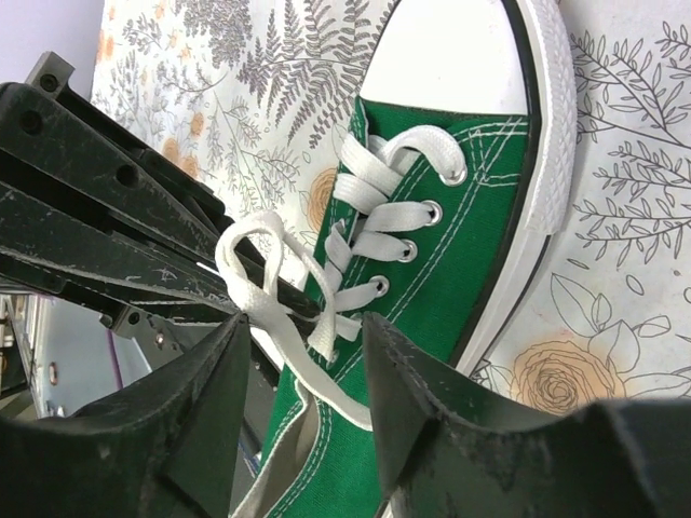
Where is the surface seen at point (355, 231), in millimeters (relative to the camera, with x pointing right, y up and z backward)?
(4, 11, -187)

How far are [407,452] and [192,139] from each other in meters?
0.352

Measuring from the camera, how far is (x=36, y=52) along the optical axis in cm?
58.9

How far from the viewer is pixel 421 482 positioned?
0.075 m

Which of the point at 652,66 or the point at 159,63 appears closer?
the point at 652,66

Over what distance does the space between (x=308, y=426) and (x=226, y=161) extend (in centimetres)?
21.4

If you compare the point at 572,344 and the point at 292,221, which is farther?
the point at 292,221

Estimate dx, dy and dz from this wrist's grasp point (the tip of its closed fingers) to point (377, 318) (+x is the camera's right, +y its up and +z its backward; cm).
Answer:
(2.2, 0.3, 1.2)

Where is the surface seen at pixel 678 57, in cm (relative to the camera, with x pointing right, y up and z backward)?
(10.4, 6.3, -15.5)

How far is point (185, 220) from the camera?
159mm

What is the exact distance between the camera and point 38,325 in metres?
0.804

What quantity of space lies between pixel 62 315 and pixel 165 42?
48.1cm

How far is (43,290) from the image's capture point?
0.169 meters

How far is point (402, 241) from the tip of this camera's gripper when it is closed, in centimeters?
5.1

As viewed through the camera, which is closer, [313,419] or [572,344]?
[572,344]

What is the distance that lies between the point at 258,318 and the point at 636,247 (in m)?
0.128

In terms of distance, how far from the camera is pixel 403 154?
177 mm

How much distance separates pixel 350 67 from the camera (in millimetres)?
253

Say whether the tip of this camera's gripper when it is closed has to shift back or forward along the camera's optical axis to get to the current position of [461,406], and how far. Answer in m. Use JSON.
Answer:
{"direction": "back", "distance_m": 0.072}

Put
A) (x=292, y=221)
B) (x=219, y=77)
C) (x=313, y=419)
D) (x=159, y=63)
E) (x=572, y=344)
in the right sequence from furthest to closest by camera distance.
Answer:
(x=159, y=63) → (x=219, y=77) → (x=292, y=221) → (x=313, y=419) → (x=572, y=344)

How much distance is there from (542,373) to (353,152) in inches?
4.42

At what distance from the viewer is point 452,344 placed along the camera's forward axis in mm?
180

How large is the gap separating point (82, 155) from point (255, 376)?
210 mm

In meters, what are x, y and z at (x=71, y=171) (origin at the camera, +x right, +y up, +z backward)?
(-0.090, 0.029, -0.145)

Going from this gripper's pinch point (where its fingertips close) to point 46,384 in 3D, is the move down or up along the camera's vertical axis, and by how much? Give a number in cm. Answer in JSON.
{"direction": "down", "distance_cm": 19.8}

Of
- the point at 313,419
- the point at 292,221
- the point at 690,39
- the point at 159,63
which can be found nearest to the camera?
the point at 690,39

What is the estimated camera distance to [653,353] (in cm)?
16.1
